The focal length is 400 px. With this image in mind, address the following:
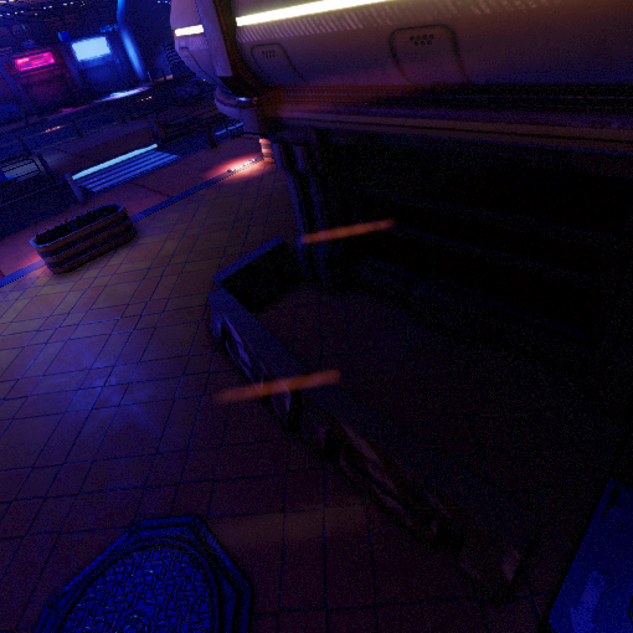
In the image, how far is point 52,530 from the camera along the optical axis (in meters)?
4.76

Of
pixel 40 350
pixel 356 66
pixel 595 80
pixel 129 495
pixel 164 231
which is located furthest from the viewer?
pixel 164 231

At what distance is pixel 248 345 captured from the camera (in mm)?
5415

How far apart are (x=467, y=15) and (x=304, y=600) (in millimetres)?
4971

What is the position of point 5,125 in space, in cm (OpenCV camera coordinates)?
(-2630, -1619, 3291)

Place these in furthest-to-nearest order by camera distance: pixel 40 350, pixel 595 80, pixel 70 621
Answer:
1. pixel 40 350
2. pixel 70 621
3. pixel 595 80

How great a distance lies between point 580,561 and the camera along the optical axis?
3.26 m

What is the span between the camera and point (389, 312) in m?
6.55

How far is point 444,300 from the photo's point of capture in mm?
5708

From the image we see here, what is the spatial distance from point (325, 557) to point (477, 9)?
4.78m

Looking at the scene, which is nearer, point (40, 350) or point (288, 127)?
point (288, 127)

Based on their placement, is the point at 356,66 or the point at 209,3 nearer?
the point at 356,66

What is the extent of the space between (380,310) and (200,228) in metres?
5.96

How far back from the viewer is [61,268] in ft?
31.4

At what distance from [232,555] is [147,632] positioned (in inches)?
35.8

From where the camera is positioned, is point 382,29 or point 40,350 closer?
point 382,29

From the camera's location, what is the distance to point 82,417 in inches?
237

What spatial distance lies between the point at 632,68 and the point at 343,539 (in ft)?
14.7

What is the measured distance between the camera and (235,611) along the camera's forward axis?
12.4 ft

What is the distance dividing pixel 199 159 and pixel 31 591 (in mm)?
14253

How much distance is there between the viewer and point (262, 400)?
5.65 m

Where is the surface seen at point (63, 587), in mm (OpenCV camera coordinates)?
(-2588, 2764, 4221)

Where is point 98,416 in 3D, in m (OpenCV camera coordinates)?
(-3.23, 1.46, 5.98)
